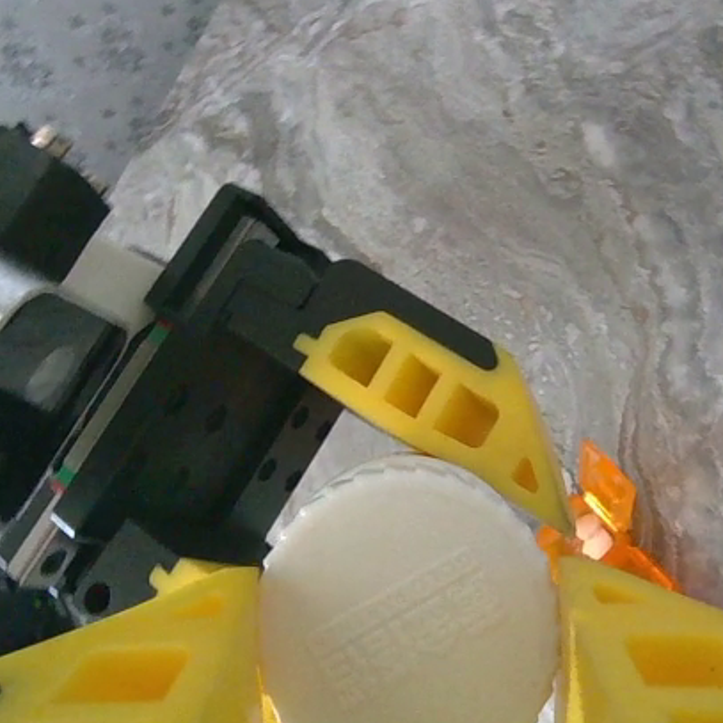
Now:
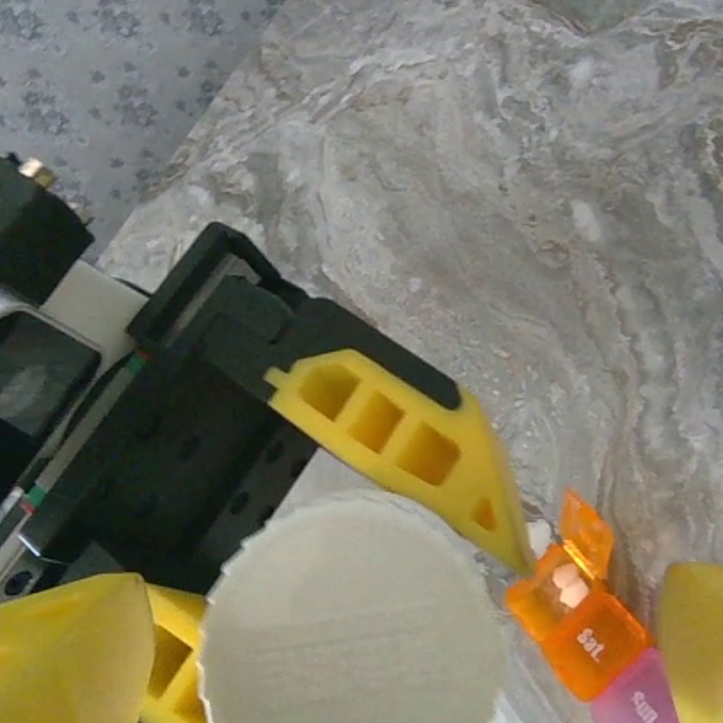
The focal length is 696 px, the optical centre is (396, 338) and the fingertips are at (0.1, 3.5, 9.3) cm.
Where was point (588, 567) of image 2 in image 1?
[611, 519]
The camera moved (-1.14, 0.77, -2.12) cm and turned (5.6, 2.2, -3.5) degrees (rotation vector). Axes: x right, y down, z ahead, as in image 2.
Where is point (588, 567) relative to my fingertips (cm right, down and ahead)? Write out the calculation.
Match in image 1: (611, 519)
Lens distortion: small
Corrected for the turn = (611, 519) rotated by (-5.6, -2.2, 3.5) degrees = (575, 604)
Shift in y = 604 − 567 = 37 px
Pixels from centre = 604 − 338 = 266 px
Depth = (focal length × move down − pixels from centre × move ahead) / shift = (696 × 0.77 − 266 × (-2.12)) / 37 = (535.92 − (-563.92)) / 37 = 1099.84 / 37 = 29.7 cm
Right of the camera = (x − centre x) × depth / focal length = (588 − 396) × 29.7 / 696 = 8.2 cm
Down from the camera = (y − centre y) × depth / focal length = (567 − 338) × 29.7 / 696 = 9.8 cm
From the fingertips = (right, down, depth) − fingertips = (8.2, 9.8, 29.7) − (0.1, 3.5, 9.3) = (8.1, 6.3, 20.4) cm
Between the fingers? no
